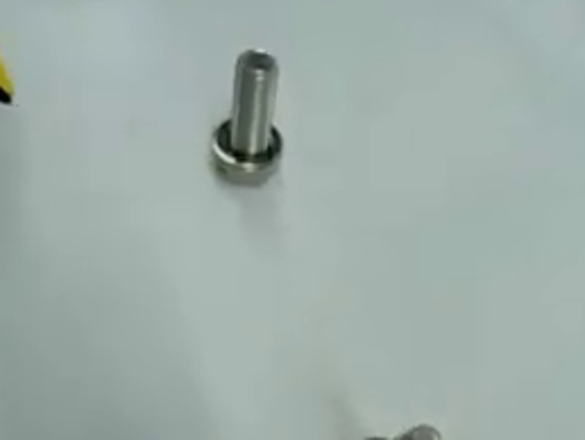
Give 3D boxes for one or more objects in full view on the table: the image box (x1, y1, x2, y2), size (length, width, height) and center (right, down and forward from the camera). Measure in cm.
- silver metal bolt: [211, 50, 283, 186], [3.2, 2.8, 6.7], [-2.0, -4.4, 22.5] cm

